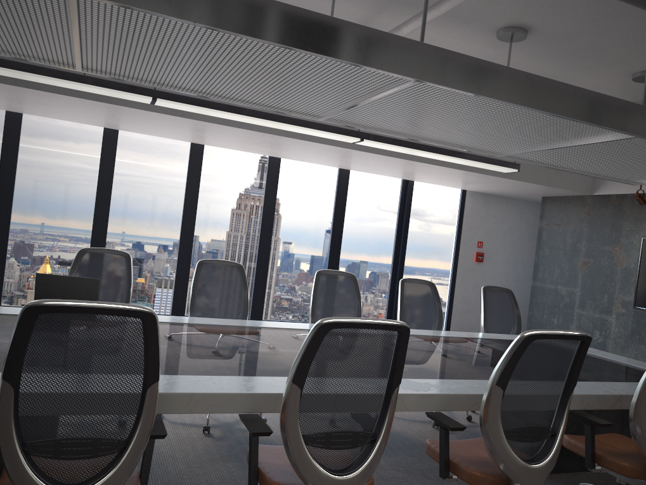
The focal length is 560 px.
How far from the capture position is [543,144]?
4139 mm

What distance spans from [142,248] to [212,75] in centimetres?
490

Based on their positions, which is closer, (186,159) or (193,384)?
(193,384)

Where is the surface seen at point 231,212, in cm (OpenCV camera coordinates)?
(-133, -43, 819)

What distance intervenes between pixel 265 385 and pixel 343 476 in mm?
560

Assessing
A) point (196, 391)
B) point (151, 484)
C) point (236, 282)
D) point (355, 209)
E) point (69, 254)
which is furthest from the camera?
point (355, 209)

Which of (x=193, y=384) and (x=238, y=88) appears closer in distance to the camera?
(x=193, y=384)

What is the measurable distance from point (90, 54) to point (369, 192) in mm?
6204

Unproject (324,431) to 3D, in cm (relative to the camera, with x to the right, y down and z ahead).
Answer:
(0, 74, 222)

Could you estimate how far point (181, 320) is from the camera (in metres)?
3.96

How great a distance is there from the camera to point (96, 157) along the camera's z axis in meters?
7.46

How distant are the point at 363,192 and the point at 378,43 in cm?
622

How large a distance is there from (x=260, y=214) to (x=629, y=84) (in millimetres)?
4975

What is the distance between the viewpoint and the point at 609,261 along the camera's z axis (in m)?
7.83

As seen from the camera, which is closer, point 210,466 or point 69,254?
point 210,466

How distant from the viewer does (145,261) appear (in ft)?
25.5

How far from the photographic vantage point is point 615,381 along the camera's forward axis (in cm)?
361

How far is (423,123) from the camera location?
12.8ft

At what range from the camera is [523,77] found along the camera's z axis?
3.12 m

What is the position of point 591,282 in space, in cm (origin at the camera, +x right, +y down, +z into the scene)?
(386, 57, 807)

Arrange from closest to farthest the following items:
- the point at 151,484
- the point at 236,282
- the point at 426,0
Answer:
1. the point at 426,0
2. the point at 151,484
3. the point at 236,282

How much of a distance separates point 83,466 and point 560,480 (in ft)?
10.5

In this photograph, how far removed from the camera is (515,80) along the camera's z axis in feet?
10.2
